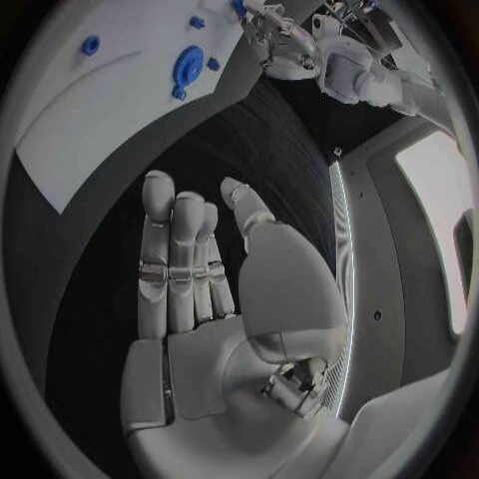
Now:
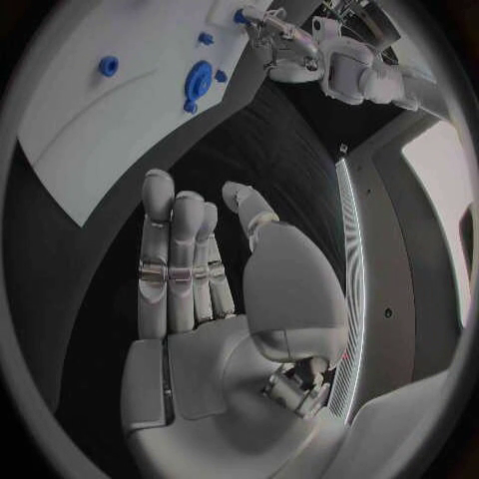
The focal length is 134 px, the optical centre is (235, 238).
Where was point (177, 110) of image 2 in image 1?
[164, 95]
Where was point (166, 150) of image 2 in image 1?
[153, 137]
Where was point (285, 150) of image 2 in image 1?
[279, 148]
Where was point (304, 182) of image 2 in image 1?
[297, 181]
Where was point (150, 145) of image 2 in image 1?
[135, 130]
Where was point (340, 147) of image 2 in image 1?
[334, 150]
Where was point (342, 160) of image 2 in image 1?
[336, 163]
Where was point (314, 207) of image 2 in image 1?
[306, 207]
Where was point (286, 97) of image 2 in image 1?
[283, 97]
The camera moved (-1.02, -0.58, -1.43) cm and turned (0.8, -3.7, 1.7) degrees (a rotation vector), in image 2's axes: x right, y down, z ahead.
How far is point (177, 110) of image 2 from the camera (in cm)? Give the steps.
Same point in image 1: (164, 95)
Lens distortion: too large to triangulate
Depth by eye ≈ 17.3 cm
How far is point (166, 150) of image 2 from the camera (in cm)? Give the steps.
Same point in image 1: (153, 137)
Lens distortion: too large to triangulate
Depth by eye ≈ 23.1 cm
